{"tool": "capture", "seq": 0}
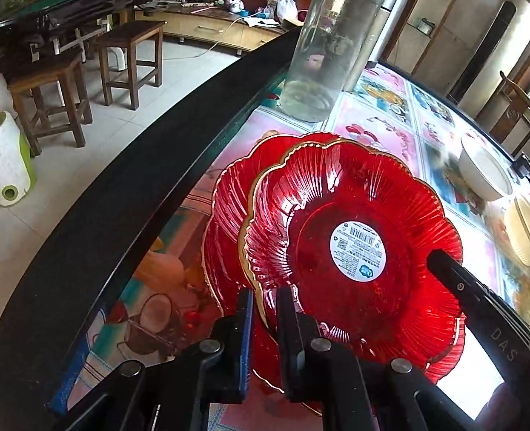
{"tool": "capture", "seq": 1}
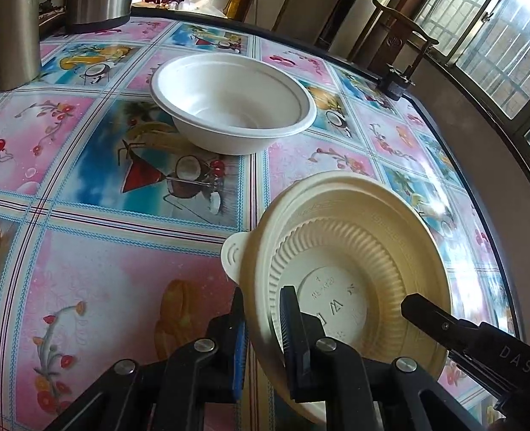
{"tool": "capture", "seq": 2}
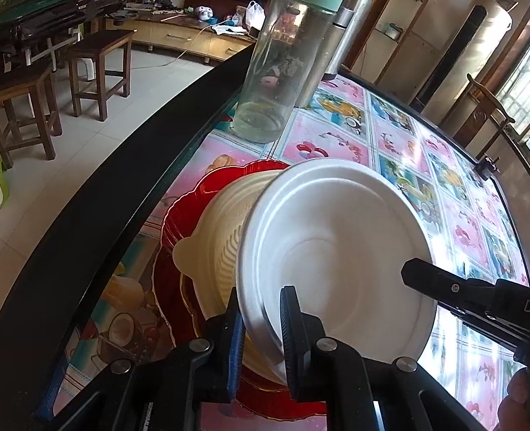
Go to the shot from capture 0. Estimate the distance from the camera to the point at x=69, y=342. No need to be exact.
11cm from the camera.
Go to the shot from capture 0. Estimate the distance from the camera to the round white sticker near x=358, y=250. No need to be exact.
Roughly 17cm from the viewpoint.
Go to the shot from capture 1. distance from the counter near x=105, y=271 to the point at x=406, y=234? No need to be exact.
Close to 19cm.
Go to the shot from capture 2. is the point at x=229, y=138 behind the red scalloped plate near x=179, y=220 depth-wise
Yes.
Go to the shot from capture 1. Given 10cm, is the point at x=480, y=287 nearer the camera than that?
No.
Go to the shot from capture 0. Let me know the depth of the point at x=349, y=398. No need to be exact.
Looks like 5cm.
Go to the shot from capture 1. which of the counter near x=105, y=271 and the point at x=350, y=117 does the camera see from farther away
Farther: the point at x=350, y=117
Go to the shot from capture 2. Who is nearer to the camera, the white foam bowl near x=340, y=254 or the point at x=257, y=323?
Closer: the point at x=257, y=323
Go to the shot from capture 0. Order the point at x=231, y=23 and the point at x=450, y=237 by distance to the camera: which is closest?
The closer one is the point at x=450, y=237.
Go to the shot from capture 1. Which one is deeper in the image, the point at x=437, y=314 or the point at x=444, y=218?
I think the point at x=444, y=218.
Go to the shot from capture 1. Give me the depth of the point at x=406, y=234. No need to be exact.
The camera is 16cm from the point at x=406, y=234.
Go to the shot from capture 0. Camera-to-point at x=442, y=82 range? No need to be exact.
Around 166cm.
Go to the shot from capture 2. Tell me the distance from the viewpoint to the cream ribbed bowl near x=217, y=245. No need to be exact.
14cm or so.
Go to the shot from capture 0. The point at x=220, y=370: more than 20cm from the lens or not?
No.
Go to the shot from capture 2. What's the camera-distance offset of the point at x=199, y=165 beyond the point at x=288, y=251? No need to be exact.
Close to 11cm.
